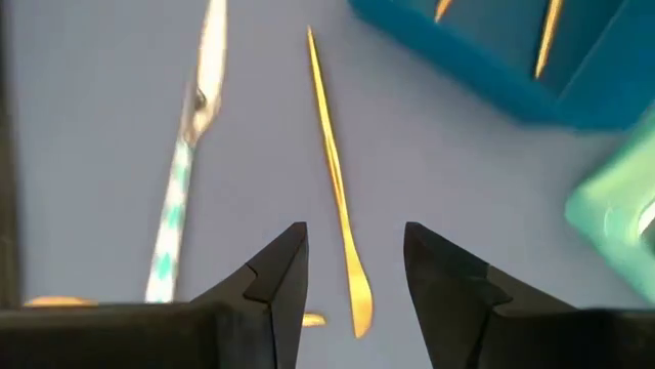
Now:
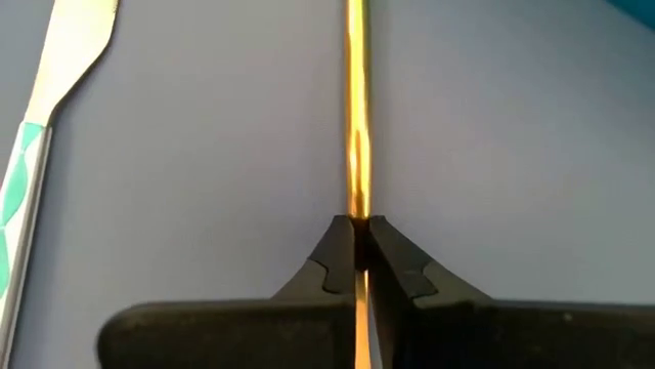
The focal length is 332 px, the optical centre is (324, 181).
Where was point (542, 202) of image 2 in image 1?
[427, 173]
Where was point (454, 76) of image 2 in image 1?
[385, 115]
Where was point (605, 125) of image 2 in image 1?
[455, 137]
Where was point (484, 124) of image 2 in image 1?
[399, 137]
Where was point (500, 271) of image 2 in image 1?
[408, 206]
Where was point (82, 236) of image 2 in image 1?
[211, 196]
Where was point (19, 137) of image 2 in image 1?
[180, 150]
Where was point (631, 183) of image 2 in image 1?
[468, 163]
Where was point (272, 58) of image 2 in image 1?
[299, 109]
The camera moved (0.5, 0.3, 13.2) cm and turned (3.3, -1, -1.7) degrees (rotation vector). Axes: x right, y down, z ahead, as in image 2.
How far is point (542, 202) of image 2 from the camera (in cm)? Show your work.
In image 1: (427, 173)
Lens distortion: small
Without the rotation = (427, 173) rotated by (-3.3, 1, 1.7) degrees = (433, 195)
Shift in x = 433 - 542 = -109 px
Pixels from centre = 433 - 324 = 109 px
Depth = (focal length · move right - pixels from centre · move ahead) / shift = (332 · 0.5 - 109 · 13.2) / (-109) = (166 - 1438.8) / (-109) = -1272.8 / (-109) = 11.7 cm
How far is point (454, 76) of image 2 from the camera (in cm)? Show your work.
In image 1: (385, 115)
Lens distortion: small
Without the rotation = (385, 115) rotated by (-3.3, 1, 1.7) degrees = (392, 136)
Shift in x = 392 - 454 = -62 px
Pixels from centre = 392 - 324 = 68 px
Depth = (focal length · move right - pixels from centre · move ahead) / shift = (332 · 0.5 - 68 · 13.2) / (-62) = (166 - 897.6) / (-62) = -731.6 / (-62) = 11.8 cm
